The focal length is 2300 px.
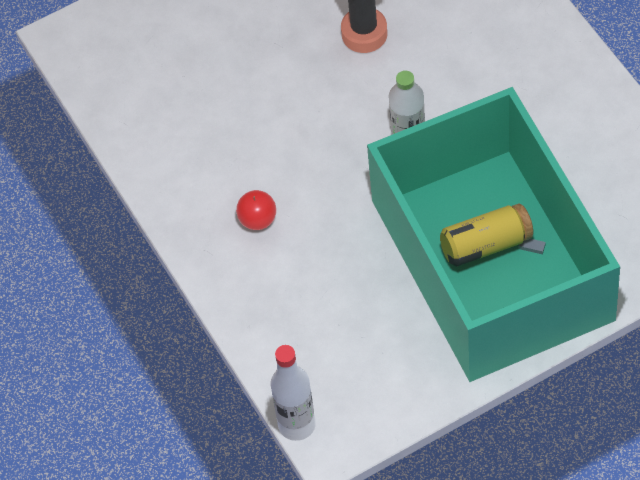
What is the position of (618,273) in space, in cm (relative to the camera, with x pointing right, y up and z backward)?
(46.3, -5.2, -356.9)

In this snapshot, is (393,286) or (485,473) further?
(485,473)

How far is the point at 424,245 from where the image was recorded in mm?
3598

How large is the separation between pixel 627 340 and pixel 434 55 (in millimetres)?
761

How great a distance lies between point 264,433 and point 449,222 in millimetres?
740

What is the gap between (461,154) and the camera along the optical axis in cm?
382.4

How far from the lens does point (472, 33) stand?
401.8 cm

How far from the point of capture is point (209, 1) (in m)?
4.09

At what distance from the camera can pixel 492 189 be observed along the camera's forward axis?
12.605 ft

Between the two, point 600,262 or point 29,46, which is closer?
point 600,262

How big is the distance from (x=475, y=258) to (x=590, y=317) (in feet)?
0.70

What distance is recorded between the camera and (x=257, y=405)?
3.66 m

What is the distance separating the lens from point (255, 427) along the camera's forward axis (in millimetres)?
4359

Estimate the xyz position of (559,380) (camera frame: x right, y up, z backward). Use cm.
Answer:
(45.5, -26.7, -436.7)

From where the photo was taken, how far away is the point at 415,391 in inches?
143.93

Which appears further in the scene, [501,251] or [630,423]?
[630,423]

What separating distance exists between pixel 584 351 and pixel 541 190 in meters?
0.28
